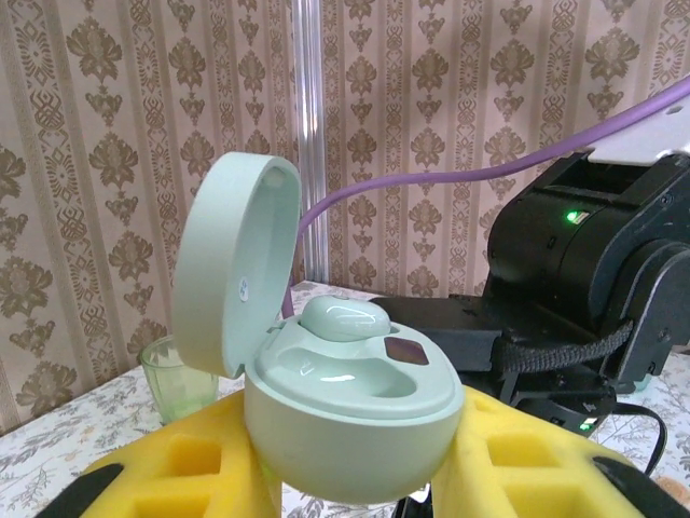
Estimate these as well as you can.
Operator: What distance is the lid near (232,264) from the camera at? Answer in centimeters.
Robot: 7.4 cm
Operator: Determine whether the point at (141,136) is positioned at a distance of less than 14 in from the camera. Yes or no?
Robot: no
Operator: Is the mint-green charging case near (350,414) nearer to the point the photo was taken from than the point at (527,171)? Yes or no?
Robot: yes
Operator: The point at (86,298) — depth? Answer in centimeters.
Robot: 55.6 cm
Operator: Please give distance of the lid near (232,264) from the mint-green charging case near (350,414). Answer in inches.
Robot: 1.3 in
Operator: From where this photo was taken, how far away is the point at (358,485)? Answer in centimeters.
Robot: 7.2 cm
